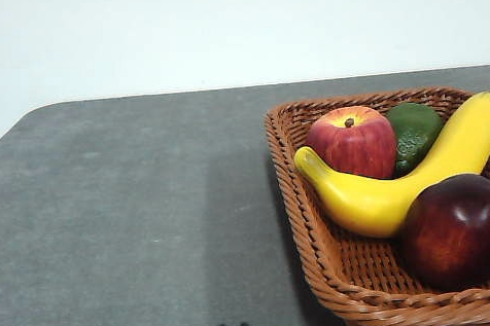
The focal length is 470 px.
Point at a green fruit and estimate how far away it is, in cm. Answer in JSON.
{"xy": [417, 124], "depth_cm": 38.5}
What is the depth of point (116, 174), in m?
0.488
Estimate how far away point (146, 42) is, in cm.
67.1
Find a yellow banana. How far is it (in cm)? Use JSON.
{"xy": [369, 207], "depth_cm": 30.4}
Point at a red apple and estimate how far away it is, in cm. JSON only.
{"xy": [353, 138], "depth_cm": 33.7}
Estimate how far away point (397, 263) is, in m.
0.314
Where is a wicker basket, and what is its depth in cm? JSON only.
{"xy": [398, 318], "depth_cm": 20.6}
